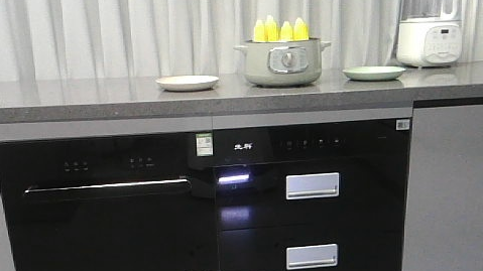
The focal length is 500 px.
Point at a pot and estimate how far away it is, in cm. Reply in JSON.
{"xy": [275, 63], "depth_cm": 147.2}
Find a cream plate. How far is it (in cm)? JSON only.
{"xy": [177, 83], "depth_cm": 158.4}
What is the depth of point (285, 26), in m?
1.65
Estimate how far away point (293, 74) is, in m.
1.48
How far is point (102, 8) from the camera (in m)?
1.86
